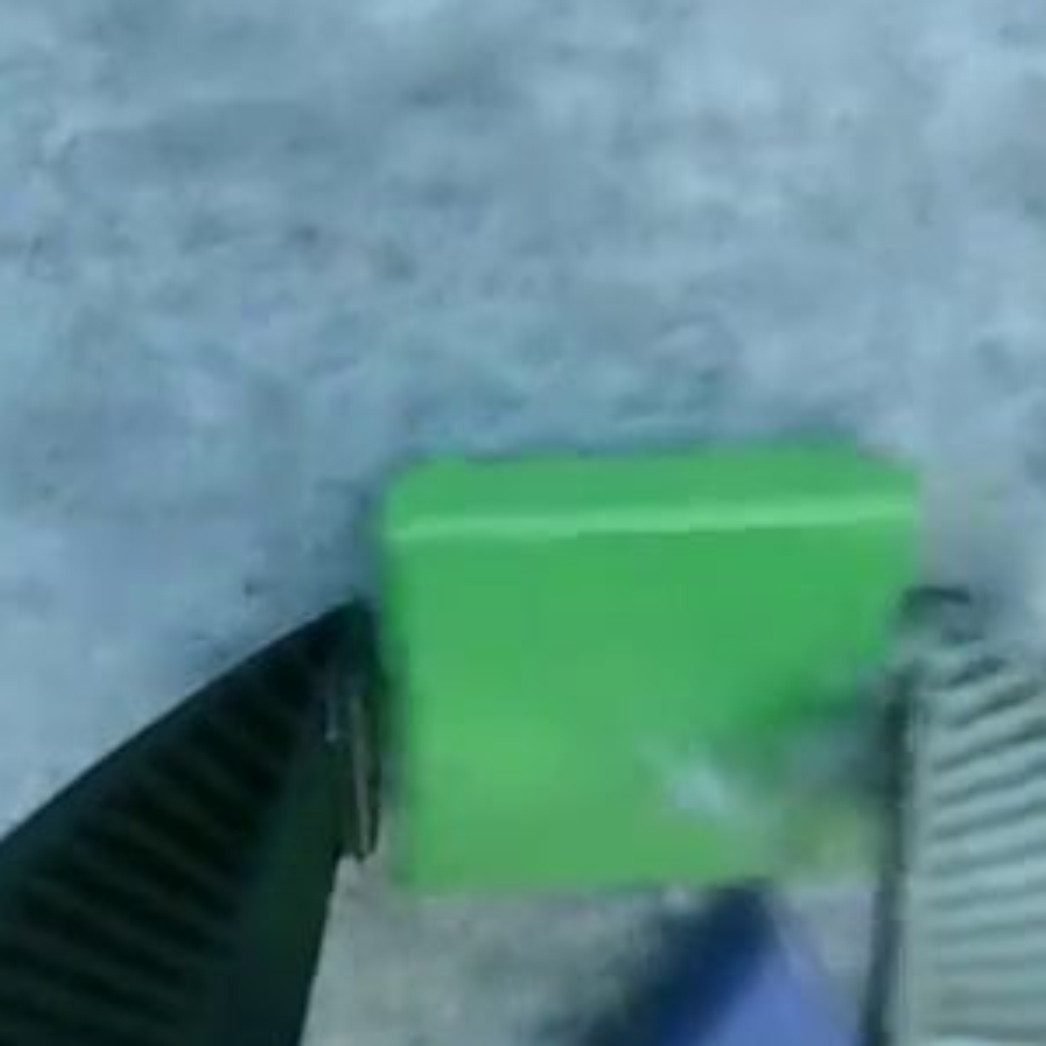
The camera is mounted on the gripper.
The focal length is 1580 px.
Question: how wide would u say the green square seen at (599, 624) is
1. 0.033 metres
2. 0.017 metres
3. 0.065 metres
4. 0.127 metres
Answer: 1

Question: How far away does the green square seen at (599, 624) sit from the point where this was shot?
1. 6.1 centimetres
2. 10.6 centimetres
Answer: 2

